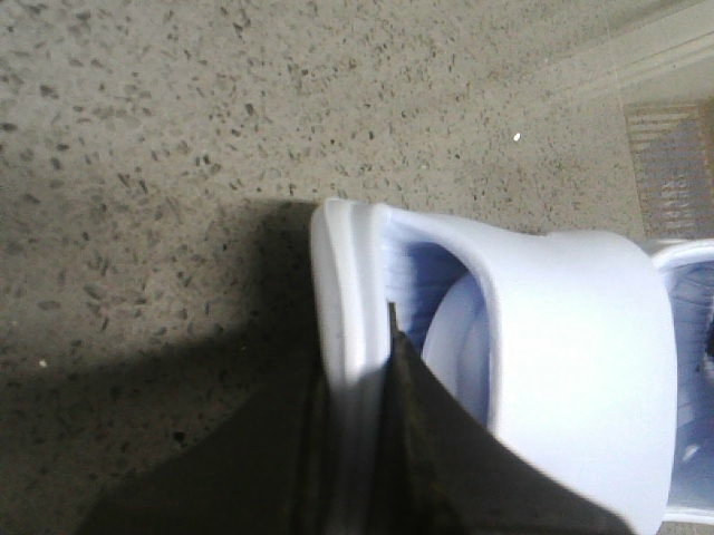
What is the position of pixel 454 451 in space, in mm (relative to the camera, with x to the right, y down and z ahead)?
(13, 28, 73)

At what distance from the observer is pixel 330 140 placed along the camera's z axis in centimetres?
16.5

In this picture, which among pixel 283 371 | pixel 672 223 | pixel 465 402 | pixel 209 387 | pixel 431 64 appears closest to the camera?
pixel 283 371

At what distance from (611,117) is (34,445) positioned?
366mm

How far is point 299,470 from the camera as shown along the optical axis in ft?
0.221

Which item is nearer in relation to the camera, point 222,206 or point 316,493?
point 316,493

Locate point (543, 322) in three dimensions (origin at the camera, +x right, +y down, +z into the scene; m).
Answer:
(0.050, 0.021, 0.147)

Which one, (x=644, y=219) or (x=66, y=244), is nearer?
(x=66, y=244)

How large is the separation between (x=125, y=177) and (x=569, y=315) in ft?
0.391

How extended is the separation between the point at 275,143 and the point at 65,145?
0.054m

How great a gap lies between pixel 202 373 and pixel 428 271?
7.1 centimetres

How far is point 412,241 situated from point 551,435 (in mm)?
63

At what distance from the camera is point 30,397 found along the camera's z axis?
97 millimetres

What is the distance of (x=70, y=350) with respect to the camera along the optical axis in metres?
0.103

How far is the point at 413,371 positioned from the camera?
3.96 inches

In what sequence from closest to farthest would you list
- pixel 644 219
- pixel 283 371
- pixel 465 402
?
pixel 283 371 < pixel 465 402 < pixel 644 219

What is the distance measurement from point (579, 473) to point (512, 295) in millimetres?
53

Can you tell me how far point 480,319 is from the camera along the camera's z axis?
15.3 centimetres

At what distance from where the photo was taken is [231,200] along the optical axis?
136 millimetres

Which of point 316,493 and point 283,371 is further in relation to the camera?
point 283,371

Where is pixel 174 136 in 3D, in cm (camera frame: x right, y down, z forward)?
(-4.3, -2.5, 12.8)

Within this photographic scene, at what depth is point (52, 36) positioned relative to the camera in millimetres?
112

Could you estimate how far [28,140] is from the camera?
0.105 meters
